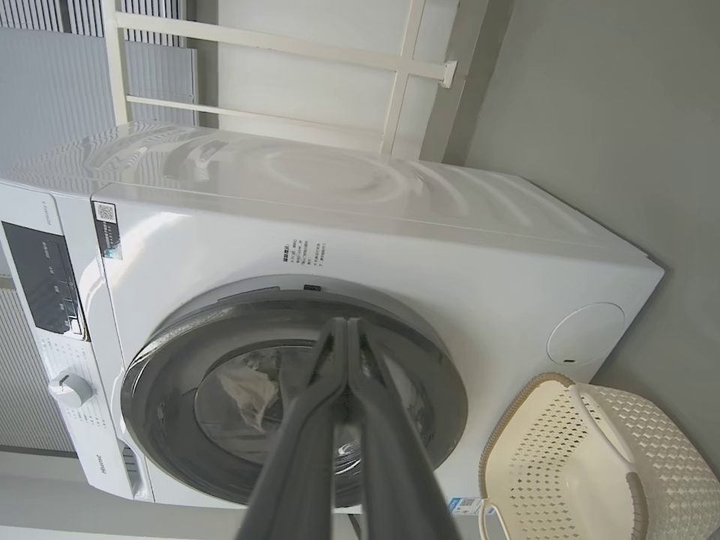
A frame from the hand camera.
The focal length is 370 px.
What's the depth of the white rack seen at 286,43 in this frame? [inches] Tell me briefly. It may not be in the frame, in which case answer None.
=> Around 37.3 inches.
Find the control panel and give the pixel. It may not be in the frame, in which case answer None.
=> 39,278
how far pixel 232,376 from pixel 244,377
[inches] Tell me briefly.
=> 0.6 inches
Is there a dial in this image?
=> Yep.
